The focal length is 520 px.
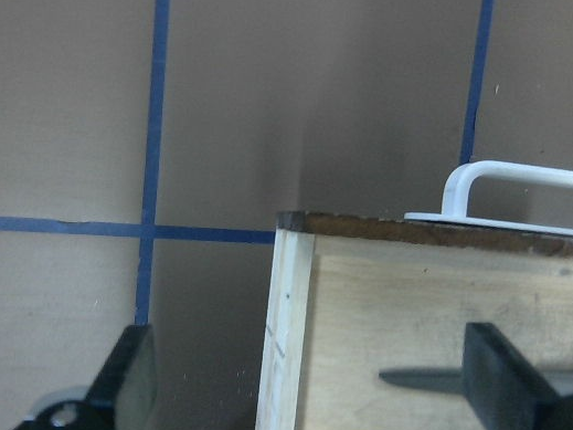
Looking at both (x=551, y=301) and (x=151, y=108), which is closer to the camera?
(x=551, y=301)

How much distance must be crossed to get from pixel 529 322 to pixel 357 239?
0.154 meters

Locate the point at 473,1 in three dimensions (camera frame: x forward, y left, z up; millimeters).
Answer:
(392, -142, 162)

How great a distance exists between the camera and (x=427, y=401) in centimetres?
30.1

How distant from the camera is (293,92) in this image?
0.380m

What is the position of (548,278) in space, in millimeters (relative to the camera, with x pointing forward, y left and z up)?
(314, -156, -38)

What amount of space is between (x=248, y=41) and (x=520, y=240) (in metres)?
0.232

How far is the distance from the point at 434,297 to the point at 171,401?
0.721 feet

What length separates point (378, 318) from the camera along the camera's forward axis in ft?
0.970

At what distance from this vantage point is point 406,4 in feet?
1.261

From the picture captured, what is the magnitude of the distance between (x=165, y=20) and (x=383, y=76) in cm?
16.5

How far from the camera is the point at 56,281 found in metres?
0.370

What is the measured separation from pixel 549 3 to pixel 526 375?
0.382 metres

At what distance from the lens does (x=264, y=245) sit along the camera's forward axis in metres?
0.393

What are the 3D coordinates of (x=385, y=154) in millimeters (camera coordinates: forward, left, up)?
(398, -76, 47)

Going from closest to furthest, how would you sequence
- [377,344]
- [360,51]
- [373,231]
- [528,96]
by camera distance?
[373,231], [377,344], [360,51], [528,96]

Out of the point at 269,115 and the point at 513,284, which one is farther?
the point at 269,115

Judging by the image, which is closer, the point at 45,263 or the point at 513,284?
the point at 513,284

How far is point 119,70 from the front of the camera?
0.357 meters

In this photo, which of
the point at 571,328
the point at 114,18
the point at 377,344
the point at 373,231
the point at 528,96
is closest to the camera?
the point at 373,231

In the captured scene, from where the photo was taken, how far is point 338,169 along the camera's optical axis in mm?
394

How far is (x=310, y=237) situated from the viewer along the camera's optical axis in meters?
0.239

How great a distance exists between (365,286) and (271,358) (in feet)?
0.223
